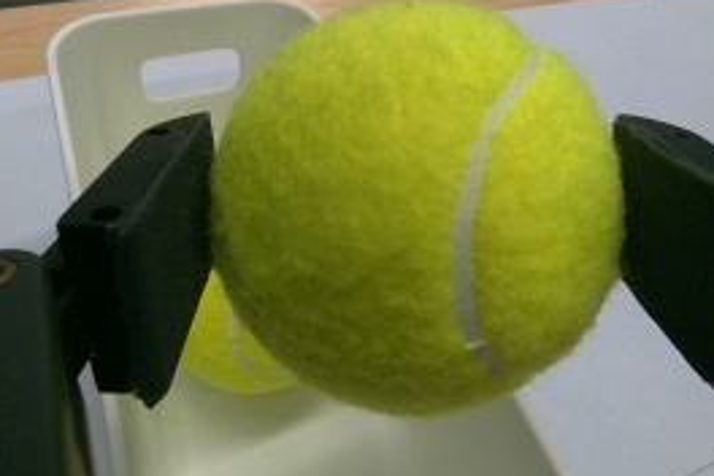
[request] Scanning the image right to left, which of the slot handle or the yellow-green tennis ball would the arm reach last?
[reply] the slot handle
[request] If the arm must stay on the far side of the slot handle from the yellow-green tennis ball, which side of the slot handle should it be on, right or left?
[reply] left
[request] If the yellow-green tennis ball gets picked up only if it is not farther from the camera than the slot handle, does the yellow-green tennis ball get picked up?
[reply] yes
